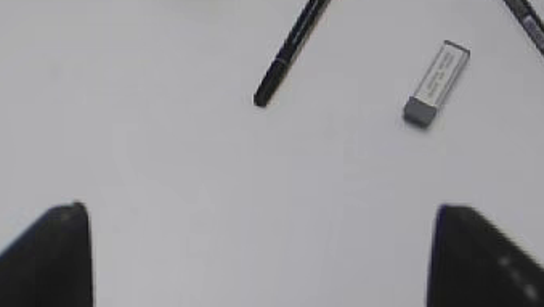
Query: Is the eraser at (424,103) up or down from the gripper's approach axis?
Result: down
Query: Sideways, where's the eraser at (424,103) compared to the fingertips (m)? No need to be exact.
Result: right 0.09
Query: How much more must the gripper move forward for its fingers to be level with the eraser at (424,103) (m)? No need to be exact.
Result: 0.28
